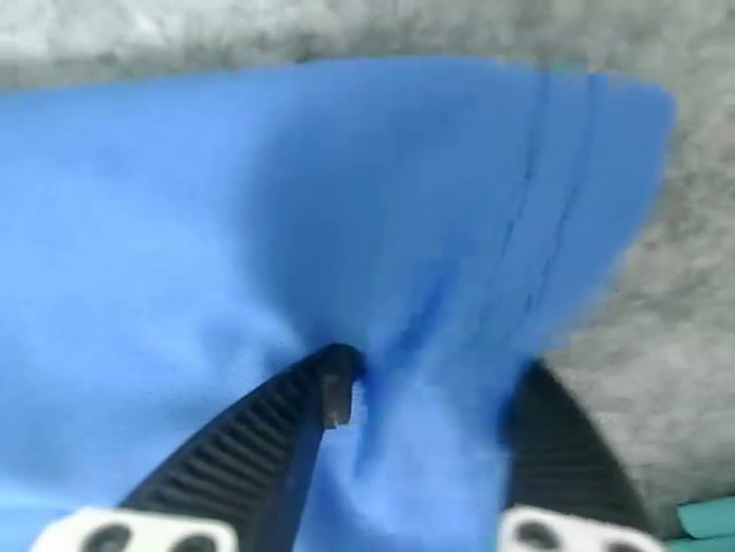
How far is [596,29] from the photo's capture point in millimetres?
84

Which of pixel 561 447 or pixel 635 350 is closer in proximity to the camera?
pixel 561 447

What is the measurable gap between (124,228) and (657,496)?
0.508 ft

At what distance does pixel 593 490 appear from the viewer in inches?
3.39

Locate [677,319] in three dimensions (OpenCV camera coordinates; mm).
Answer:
(66, 9, 115)

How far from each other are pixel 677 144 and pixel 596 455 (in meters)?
0.059

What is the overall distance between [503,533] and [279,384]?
57 mm

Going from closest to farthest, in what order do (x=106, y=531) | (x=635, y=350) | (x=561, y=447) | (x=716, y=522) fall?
1. (x=106, y=531)
2. (x=561, y=447)
3. (x=635, y=350)
4. (x=716, y=522)

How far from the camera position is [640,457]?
139mm

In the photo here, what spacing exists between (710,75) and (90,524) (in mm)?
119

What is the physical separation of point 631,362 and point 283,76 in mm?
99

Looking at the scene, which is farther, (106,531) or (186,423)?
(186,423)

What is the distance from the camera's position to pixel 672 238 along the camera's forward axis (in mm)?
105

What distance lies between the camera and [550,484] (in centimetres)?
8.7

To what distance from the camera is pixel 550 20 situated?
8.4 centimetres

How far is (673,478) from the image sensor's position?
144mm

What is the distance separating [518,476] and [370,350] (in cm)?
4.6

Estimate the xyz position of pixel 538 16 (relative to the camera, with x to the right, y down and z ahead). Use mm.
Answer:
(26, -42, 84)

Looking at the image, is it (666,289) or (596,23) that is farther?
(666,289)

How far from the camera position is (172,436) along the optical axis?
0.128 metres

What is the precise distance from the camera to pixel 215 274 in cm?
10.8

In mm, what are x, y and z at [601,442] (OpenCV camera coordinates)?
(42, 31, 98)

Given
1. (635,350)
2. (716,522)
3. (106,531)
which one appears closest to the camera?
(106,531)
